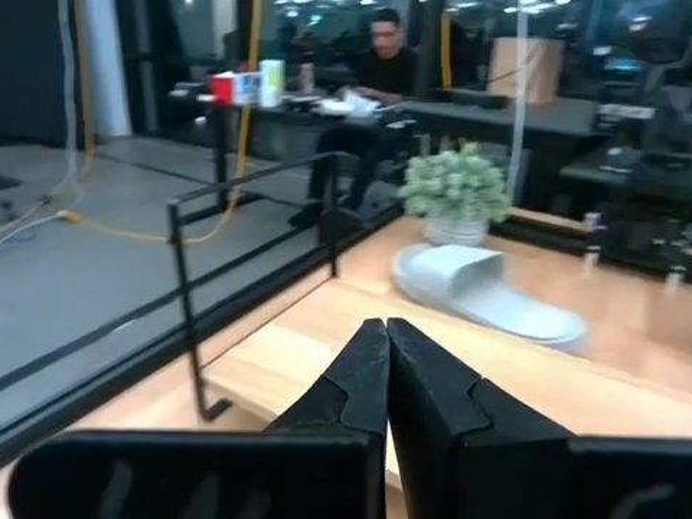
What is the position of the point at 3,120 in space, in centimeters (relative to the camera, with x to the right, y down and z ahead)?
(-282.2, -114.7, 374.9)

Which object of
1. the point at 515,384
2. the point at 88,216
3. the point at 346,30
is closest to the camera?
the point at 515,384

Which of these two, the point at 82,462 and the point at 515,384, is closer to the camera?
the point at 82,462

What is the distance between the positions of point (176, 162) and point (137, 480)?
4.608 metres

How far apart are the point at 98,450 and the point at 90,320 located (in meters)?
2.207

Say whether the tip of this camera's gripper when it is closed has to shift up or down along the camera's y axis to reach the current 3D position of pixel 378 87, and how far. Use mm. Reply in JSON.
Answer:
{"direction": "up", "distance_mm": 912}

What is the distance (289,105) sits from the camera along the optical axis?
7.836ft

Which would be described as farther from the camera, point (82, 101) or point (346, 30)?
point (82, 101)

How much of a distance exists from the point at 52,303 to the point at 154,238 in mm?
787

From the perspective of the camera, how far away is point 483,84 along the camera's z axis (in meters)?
1.286

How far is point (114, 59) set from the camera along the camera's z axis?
14.347 feet

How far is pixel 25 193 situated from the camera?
10.623 feet

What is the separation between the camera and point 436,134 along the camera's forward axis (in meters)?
1.160

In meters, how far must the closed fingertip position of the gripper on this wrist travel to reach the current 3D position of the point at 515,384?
0.308

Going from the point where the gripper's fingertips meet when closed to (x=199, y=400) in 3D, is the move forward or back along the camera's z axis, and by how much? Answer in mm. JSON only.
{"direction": "forward", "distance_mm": 250}

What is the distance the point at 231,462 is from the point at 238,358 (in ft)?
1.184

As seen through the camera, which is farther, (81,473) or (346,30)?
(346,30)

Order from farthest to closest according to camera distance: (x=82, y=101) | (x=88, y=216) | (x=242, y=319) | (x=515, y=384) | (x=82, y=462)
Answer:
(x=82, y=101)
(x=88, y=216)
(x=242, y=319)
(x=515, y=384)
(x=82, y=462)

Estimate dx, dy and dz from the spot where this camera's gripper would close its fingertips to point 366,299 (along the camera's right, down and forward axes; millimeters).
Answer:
(14, 21, 377)

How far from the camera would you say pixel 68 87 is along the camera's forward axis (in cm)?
399.9

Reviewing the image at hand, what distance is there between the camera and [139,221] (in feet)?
9.681

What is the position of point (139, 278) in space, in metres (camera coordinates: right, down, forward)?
(-1.032, 0.097, 2.294)

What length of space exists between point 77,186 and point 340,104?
2.366m

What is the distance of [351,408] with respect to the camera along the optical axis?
0.213ft

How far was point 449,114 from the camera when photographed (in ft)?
3.665

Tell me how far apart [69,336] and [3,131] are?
2.940 meters

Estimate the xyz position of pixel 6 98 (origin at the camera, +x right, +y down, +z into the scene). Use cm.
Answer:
(-276.6, -131.0, 370.7)
